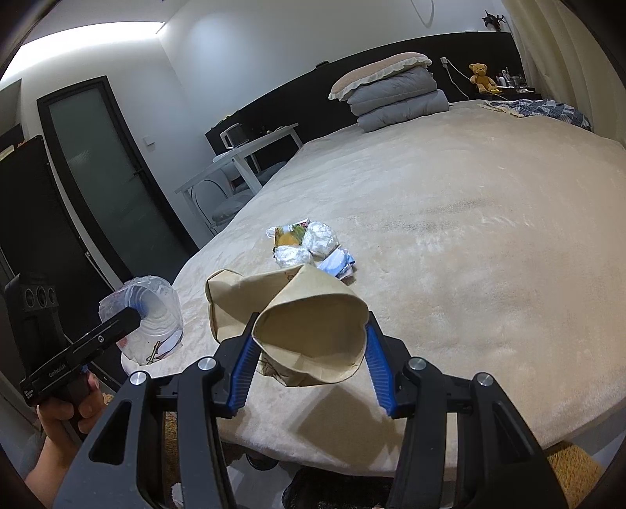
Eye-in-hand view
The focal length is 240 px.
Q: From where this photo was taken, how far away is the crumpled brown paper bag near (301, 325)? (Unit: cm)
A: 9.9 cm.
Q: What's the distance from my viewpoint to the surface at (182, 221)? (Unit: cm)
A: 172.4 cm.
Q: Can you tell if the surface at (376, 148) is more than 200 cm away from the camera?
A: No.
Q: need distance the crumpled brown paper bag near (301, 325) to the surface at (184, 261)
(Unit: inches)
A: 75.1 in.
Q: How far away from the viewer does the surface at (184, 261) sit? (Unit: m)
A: 1.726 m.
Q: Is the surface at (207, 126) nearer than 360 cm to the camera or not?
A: Yes.
